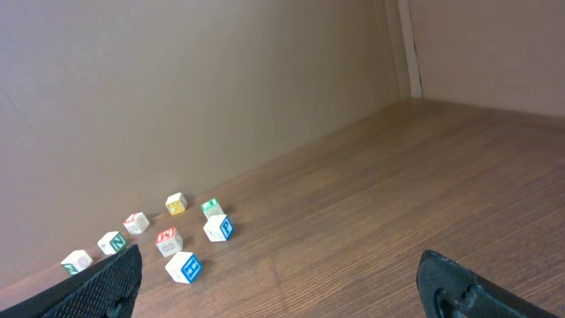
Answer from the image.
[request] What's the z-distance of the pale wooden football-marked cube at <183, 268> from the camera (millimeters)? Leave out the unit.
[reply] 384
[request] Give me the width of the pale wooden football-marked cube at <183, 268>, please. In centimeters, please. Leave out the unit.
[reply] 4.3
